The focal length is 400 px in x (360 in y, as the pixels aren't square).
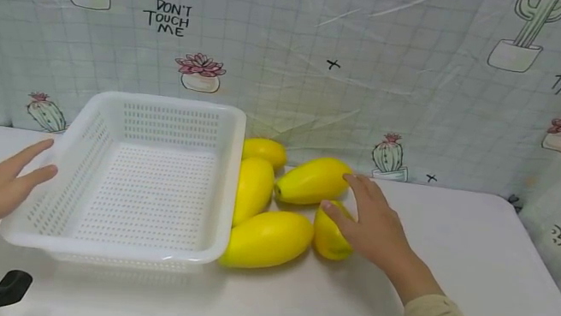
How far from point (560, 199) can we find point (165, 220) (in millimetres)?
655

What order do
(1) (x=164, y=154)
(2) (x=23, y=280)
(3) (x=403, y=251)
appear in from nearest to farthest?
1. (2) (x=23, y=280)
2. (3) (x=403, y=251)
3. (1) (x=164, y=154)

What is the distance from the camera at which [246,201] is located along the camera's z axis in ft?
2.01

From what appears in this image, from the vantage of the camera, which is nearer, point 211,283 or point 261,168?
point 211,283

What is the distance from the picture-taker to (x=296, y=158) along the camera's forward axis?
30.60 inches

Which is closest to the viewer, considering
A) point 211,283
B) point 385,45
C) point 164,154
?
point 211,283

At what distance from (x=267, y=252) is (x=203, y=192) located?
0.555 ft

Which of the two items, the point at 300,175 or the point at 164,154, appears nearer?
the point at 300,175

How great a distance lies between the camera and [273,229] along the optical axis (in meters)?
0.58

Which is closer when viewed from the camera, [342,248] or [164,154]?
[342,248]

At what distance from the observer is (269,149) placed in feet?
2.35

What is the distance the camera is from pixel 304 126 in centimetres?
72.1

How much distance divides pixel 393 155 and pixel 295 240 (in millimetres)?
289

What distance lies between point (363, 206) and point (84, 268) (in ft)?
1.24

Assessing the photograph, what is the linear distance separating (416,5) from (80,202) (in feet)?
1.93

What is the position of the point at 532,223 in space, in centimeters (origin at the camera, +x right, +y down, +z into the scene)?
(44.9, 12.9, 74.3)

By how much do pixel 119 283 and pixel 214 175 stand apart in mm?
258

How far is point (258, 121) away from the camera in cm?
71.4

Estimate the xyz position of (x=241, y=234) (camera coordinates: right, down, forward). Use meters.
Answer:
(-0.057, 0.119, 0.574)

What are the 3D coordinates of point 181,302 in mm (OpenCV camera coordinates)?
(-128, 206, 522)

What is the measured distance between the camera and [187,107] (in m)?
0.71

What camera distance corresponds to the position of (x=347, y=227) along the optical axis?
505mm

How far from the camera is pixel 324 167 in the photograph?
0.66 metres
